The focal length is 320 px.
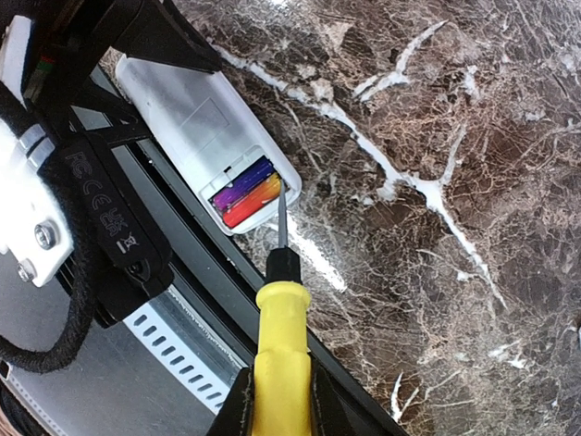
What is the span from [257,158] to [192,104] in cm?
4.5

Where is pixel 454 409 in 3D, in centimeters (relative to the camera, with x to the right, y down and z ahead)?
(13.7, 15.7, 20.4)

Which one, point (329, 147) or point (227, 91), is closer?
point (227, 91)

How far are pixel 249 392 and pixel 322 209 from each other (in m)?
0.121

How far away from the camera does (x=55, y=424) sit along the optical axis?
32.2cm

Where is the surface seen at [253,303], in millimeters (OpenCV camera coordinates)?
(-24, 56, 202)

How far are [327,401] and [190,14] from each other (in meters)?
0.205

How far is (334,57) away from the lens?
157 millimetres

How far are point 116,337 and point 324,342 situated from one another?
0.176m

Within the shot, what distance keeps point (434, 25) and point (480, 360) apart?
0.225 metres

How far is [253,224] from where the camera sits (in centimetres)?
17.6

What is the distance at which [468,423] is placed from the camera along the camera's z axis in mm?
207

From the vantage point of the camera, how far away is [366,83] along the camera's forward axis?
15.8 centimetres

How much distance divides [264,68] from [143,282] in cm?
13.4

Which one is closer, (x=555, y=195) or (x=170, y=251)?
(x=170, y=251)

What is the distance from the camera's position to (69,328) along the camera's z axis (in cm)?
6.0

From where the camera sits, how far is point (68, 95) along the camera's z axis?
87 millimetres

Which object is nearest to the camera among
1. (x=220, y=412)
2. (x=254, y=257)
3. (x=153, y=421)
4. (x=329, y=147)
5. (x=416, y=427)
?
(x=220, y=412)

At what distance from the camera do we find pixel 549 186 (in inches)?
6.01

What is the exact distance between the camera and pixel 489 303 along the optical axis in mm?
178

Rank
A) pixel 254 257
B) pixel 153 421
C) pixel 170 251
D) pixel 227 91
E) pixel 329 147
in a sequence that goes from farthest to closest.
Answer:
pixel 153 421 > pixel 254 257 > pixel 329 147 > pixel 227 91 > pixel 170 251

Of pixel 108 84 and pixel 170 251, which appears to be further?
pixel 108 84

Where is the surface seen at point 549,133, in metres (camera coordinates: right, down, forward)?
(0.159, -0.051, 0.145)
